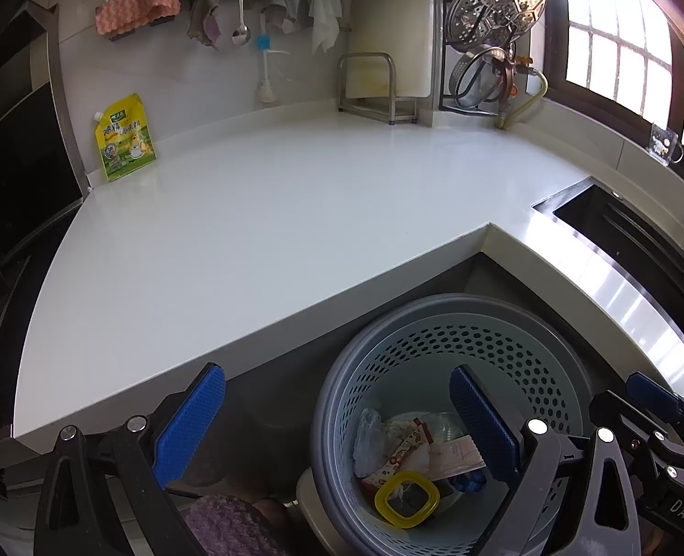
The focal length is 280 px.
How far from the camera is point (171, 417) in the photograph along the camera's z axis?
0.213 feet

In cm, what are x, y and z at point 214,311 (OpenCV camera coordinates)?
(-8.4, 2.1, 17.1)

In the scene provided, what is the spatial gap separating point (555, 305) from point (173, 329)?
1.039ft

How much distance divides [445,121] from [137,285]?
66.1cm

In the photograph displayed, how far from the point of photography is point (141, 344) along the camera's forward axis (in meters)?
0.15

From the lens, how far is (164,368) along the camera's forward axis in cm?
13.8

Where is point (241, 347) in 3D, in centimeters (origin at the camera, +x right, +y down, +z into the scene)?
(-6.2, 4.2, 16.1)

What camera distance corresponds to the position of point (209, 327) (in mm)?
161

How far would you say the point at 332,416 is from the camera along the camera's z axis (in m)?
0.19

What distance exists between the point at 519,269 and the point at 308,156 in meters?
0.31

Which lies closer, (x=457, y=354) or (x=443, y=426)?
(x=457, y=354)

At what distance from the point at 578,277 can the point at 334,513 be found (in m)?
0.28

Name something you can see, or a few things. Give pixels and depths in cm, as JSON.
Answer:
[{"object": "yellow pouch", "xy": [124, 139], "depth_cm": 41.2}, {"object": "white counter", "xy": [269, 219], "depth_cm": 25.2}]

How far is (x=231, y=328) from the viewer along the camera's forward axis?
160 mm

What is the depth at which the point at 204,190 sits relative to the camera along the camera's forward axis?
12.45 inches

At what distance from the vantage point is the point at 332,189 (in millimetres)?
293

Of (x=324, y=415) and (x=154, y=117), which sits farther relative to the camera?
(x=154, y=117)
